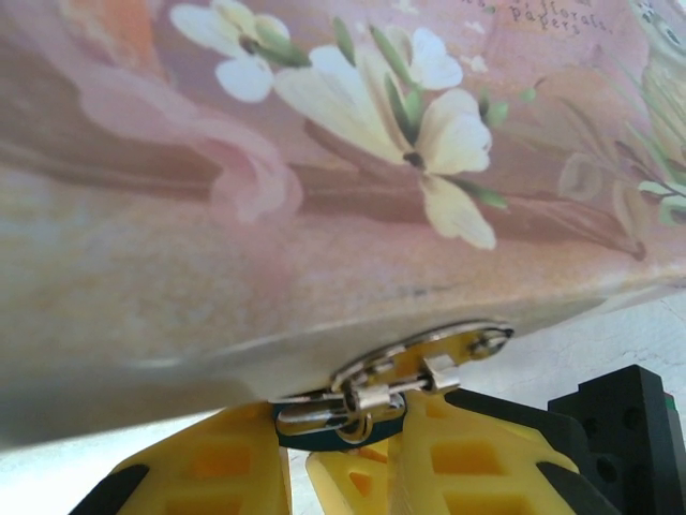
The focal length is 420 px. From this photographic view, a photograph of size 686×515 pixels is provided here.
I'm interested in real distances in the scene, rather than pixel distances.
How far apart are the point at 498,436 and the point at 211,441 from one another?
4.8 cm

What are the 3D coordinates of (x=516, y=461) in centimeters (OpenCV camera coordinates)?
(2.7, 3.1, 6.3)

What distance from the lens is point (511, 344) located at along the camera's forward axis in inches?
10.70

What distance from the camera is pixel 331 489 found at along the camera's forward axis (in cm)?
10.8

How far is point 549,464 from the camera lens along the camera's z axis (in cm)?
6.2

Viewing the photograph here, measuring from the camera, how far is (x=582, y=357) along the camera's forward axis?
31.0cm

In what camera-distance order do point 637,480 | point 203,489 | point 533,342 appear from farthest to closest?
point 533,342
point 637,480
point 203,489

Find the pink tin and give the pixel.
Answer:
(323, 215)

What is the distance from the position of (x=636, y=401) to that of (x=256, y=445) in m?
0.112

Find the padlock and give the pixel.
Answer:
[323, 428]

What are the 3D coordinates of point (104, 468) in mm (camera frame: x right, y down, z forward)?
(-90, 81, 161)

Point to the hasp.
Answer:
(429, 355)

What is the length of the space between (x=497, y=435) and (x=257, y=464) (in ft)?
0.131

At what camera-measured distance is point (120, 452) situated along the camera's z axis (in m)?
0.163

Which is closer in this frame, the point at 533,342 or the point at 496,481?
the point at 496,481

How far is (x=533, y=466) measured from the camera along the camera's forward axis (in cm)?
6.2

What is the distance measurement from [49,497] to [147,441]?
0.035 meters

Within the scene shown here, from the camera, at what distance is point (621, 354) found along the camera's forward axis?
0.336 metres

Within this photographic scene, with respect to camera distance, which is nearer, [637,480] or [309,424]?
[309,424]

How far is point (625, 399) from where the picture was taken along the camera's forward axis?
12.3cm
